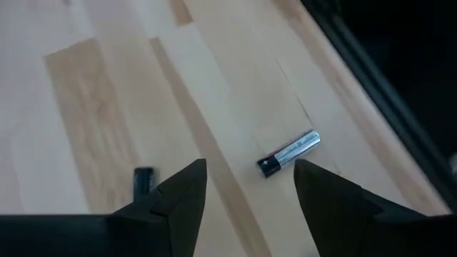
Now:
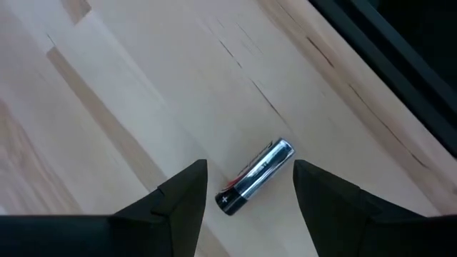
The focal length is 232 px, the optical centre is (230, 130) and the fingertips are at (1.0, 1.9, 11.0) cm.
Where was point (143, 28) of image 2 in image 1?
[227, 41]
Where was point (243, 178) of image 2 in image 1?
[282, 150]
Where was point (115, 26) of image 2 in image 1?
[207, 36]
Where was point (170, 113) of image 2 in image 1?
[233, 99]
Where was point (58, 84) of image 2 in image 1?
[151, 61]
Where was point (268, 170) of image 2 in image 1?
[302, 148]
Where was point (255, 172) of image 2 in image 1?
[291, 147]
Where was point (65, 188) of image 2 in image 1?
[129, 136]
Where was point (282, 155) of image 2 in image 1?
[312, 140]
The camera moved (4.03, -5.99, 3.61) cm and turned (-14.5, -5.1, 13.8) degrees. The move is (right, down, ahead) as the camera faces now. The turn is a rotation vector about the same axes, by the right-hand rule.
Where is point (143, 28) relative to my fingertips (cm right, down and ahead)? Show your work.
Same point in image 1: (227, 41)
Lens distortion: small
With the camera's turn undone = (227, 41) rotated by (14.5, 5.1, -13.8) degrees = (217, -33)
Disparity in x = 217 − 143 = 74 px
Pixels from centre = 217 − 230 = -13 px
Depth = (focal length × move right − pixels from centre × move ahead) / disparity = (232 × 4.03 − (-13) × 3.61) / 74 = (934.96 − (-46.93)) / 74 = 981.89 / 74 = 13.3 cm
Right of the camera = (x − centre x) × depth / focal length = (143 − 230) × 13.3 / 232 = -5.0 cm
Down from the camera = (y − centre y) × depth / focal length = (28 − 130) × 13.3 / 232 = -5.8 cm
From the fingertips = (right, down, depth) − fingertips = (-5.0, -5.8, 13.3) − (1.0, 1.9, 11.0) = (-6.0, -7.7, 2.3) cm
If I closed now, would that point be between the fingertips? no
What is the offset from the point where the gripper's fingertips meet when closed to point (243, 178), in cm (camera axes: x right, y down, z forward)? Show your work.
Same point in image 1: (282, 150)
Lens distortion: small
With the camera's turn undone = (282, 150) rotated by (14.5, 5.1, -13.8) degrees = (301, 75)
Disparity in y = 75 − 178 = -103 px
Pixels from centre = 75 − 130 = -55 px
Depth = (focal length × move down − pixels from centre × move ahead) / disparity = (232 × (-5.99) − (-55) × 3.61) / (-103) = (-1389.68 − (-198.55)) / (-103) = -1191.13 / (-103) = 11.6 cm
Right of the camera = (x − centre x) × depth / focal length = (243 − 230) × 11.6 / 232 = 0.6 cm
Down from the camera = (y − centre y) × depth / focal length = (178 − 130) × 11.6 / 232 = 2.4 cm
From the fingertips = (right, down, depth) − fingertips = (0.6, 2.4, 11.6) − (1.0, 1.9, 11.0) = (-0.4, 0.5, 0.6) cm
If I closed now, would that point be between the fingertips? yes
